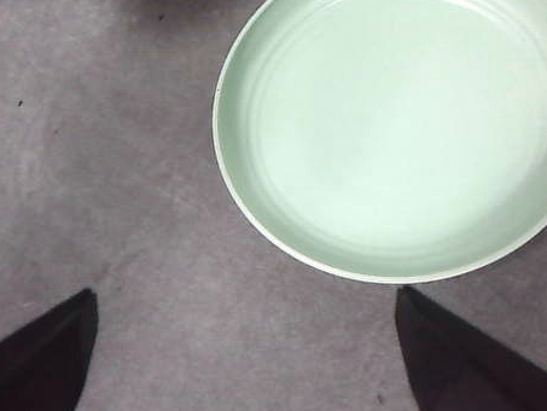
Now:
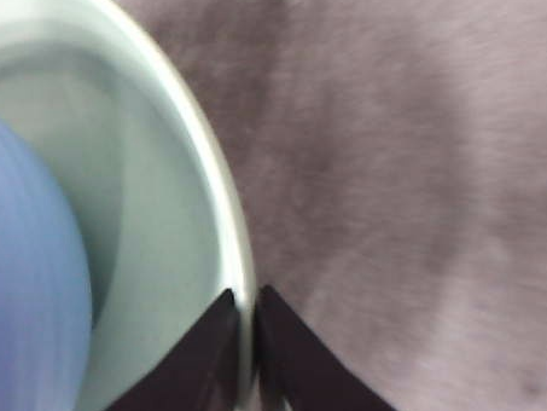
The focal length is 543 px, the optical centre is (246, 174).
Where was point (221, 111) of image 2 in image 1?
out of view
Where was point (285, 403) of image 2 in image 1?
on the gripper
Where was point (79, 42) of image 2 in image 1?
out of view
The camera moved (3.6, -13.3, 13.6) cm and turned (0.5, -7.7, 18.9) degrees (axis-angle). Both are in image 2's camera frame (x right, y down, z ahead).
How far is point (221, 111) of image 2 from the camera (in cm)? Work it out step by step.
In image 1: out of view, so can't triangulate
Estimated depth ≈ 24.1 cm
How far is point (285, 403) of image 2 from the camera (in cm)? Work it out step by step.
In image 1: it moves with the camera, so can't triangulate
Estimated depth ≈ 8.7 cm
